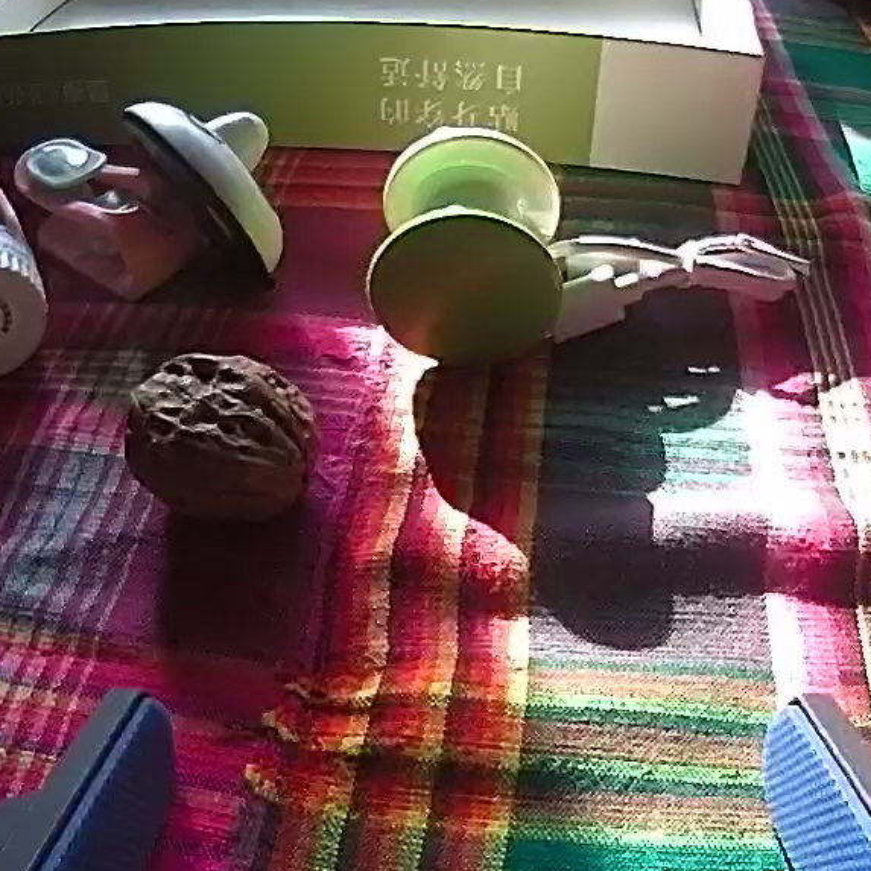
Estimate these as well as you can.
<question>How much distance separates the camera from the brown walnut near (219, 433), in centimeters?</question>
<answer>12.8</answer>
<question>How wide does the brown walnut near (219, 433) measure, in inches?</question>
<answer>1.1</answer>
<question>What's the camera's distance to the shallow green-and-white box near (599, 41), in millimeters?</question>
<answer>188</answer>
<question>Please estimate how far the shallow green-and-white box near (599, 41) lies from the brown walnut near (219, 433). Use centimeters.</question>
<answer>12.4</answer>
